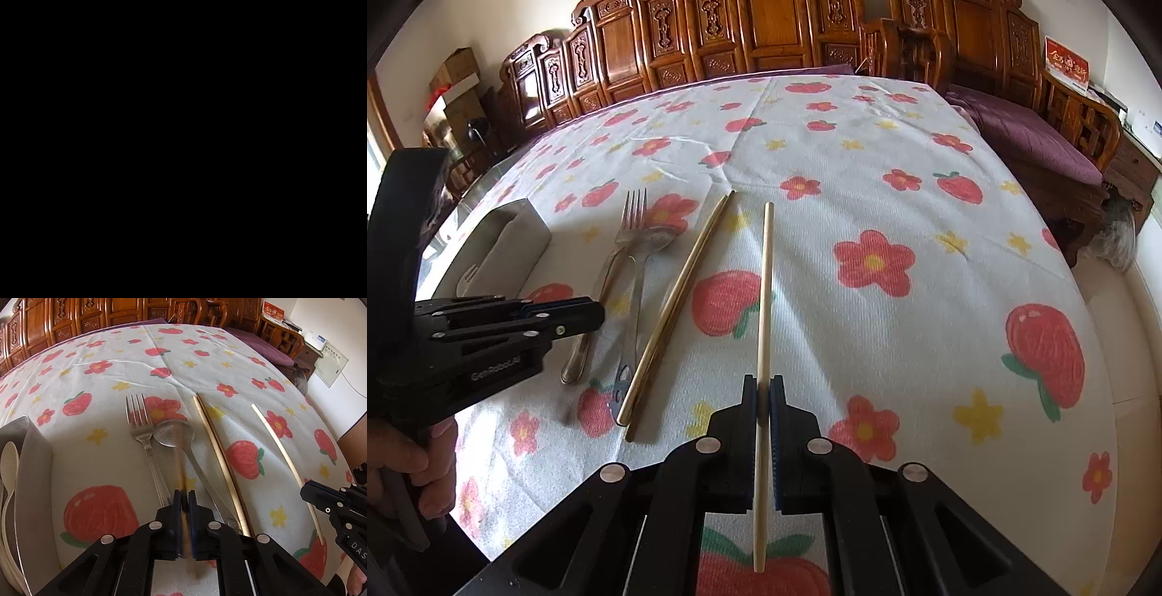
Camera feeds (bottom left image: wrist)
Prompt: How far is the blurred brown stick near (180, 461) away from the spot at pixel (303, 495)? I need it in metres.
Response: Approx. 0.138 meters.

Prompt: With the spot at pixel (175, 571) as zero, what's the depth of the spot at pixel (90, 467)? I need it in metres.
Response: Approx. 0.040 meters.

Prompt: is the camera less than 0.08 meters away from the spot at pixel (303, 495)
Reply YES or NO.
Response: NO.

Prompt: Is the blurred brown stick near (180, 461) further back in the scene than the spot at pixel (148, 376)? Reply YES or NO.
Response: NO.

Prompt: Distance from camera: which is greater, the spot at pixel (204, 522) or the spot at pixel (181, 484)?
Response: The spot at pixel (181, 484).

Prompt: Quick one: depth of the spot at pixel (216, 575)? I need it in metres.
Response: Approx. 0.099 meters.

